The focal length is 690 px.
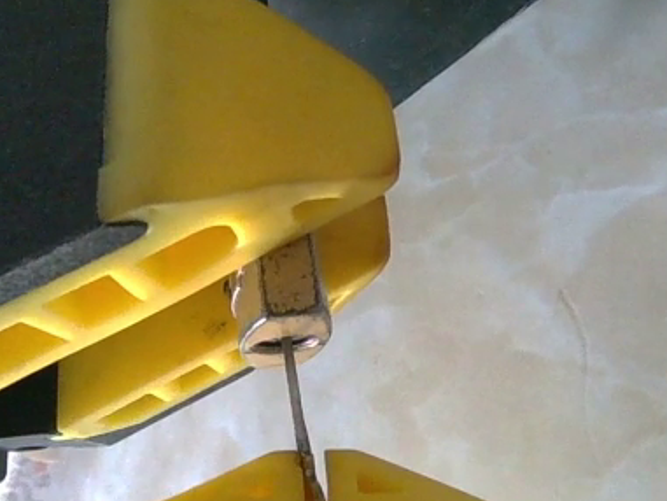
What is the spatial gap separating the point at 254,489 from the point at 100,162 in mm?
41

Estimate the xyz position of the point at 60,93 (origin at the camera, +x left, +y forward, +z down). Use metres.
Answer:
(0.027, 0.066, -0.015)

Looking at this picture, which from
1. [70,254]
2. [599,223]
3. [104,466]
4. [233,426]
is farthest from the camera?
[104,466]

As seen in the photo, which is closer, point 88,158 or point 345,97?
point 88,158

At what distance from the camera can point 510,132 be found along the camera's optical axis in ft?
0.43

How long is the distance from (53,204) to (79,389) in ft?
0.19

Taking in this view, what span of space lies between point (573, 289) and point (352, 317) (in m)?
0.06

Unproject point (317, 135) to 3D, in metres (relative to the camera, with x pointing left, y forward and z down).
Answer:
(0.002, 0.078, -0.013)

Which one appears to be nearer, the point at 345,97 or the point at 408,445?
the point at 345,97

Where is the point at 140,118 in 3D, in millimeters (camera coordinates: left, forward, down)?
(19, 65, -13)

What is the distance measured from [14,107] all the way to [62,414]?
62mm

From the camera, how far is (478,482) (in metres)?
0.12

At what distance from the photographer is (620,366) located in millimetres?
101

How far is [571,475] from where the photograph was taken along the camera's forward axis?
0.10 metres

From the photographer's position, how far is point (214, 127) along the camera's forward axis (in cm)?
6.9

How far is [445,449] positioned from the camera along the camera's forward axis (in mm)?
125

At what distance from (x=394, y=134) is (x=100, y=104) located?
0.04 metres

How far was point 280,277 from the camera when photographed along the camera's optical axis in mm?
85

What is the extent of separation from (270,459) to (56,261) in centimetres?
3.9

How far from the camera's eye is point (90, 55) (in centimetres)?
6.7

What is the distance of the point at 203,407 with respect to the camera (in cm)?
21.5

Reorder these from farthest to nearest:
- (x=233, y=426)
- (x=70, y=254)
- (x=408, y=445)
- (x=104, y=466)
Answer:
(x=104, y=466) > (x=233, y=426) > (x=408, y=445) > (x=70, y=254)

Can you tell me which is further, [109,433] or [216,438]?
[216,438]
